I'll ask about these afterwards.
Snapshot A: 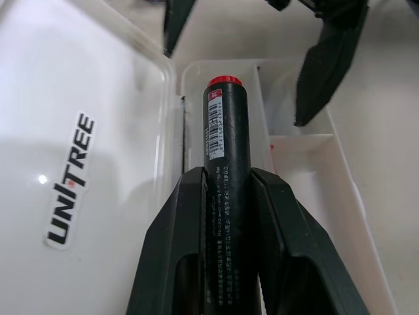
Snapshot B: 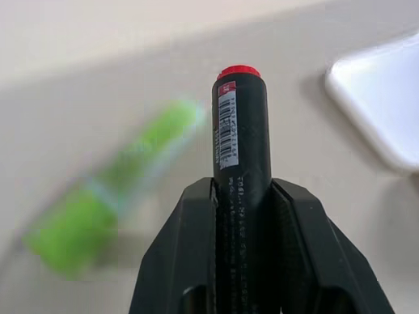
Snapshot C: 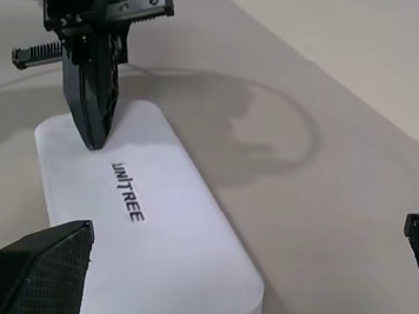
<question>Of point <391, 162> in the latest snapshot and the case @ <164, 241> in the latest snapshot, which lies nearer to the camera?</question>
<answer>The case @ <164, 241> in the latest snapshot</answer>
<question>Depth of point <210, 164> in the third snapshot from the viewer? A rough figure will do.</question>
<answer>31 cm</answer>
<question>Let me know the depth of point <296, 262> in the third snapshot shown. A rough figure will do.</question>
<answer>24 cm</answer>
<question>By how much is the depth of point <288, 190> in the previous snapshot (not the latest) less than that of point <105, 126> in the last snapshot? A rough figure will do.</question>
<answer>20 cm</answer>
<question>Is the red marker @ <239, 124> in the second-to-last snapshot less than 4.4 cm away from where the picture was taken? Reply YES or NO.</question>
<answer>NO</answer>
